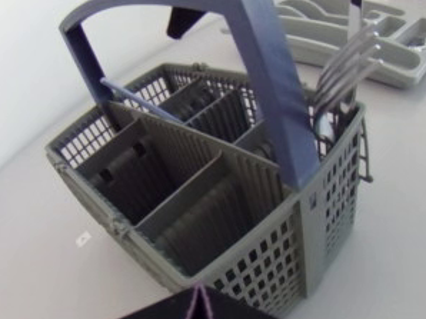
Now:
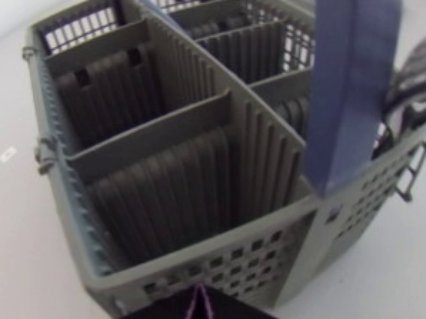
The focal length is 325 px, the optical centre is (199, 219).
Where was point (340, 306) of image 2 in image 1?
out of view
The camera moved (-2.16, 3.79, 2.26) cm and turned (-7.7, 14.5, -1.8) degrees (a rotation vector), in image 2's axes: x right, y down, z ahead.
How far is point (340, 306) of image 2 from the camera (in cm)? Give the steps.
Match in image 1: out of view, so can't triangulate
Depth ≈ 18.2 cm
